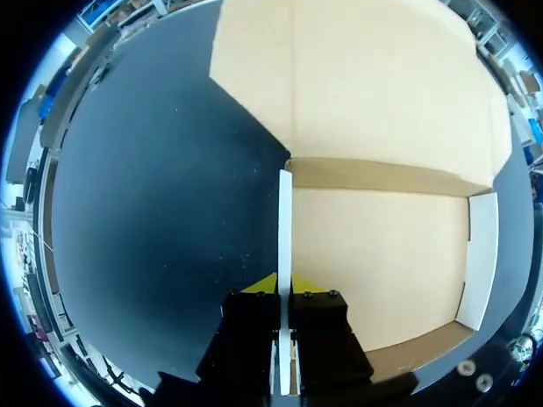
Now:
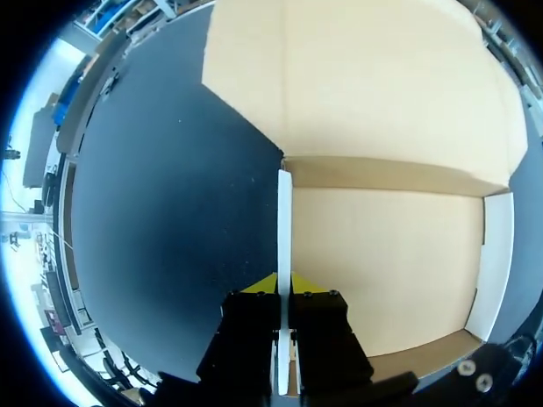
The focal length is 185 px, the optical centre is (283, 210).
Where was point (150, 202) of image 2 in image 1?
[142, 198]
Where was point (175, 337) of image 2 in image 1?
[168, 342]
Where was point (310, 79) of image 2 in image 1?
[314, 85]
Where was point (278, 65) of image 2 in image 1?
[283, 69]
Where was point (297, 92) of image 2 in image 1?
[302, 97]
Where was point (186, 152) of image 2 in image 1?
[185, 147]
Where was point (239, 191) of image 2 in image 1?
[243, 189]
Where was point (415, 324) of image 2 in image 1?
[408, 317]
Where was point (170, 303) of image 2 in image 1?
[163, 305]
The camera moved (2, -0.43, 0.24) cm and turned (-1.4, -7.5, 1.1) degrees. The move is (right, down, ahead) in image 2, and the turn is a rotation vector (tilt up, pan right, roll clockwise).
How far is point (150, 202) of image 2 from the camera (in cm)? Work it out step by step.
Match in image 1: (142, 198)
Lens distortion: too large to triangulate
Depth by eye ≈ 15.1 cm
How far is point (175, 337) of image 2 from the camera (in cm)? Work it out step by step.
Match in image 1: (168, 342)
Lens distortion: too large to triangulate
Depth by eye ≈ 13.9 cm
